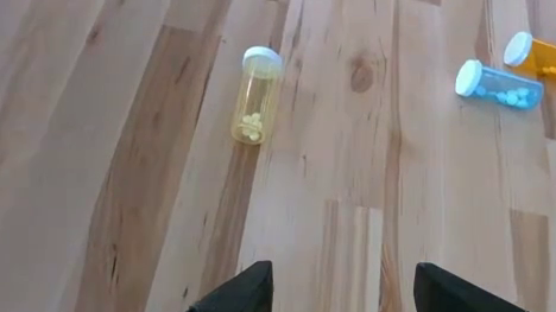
Input: To guard the yellow bottle seen at (254, 108) against a sideways collision with the blue bottle seen at (484, 82), on which side of the yellow bottle seen at (254, 108) should a bumper go, left or right?
Output: right
Input: Which way should the wrist shift in the image, right or left, to go from hovering above the blue bottle seen at (484, 82) to hovering above the yellow bottle seen at (254, 108)?
Output: left
